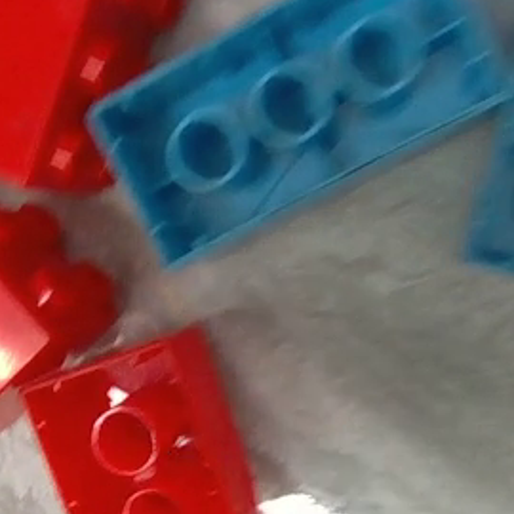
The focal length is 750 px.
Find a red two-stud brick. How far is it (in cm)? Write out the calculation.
Location: (145, 474)
Endpoints: (65, 511), (243, 446)
Size in pixels = √((243 - 65)² + (511 - 446)²) = 189 px
Physical size ≈ 3.6 cm
Depth = focal length · physical size / size in pixels = 750 · 3.6 / 189 = 14.3 cm
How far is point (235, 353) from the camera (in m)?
0.153
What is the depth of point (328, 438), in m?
0.152
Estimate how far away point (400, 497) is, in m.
0.151
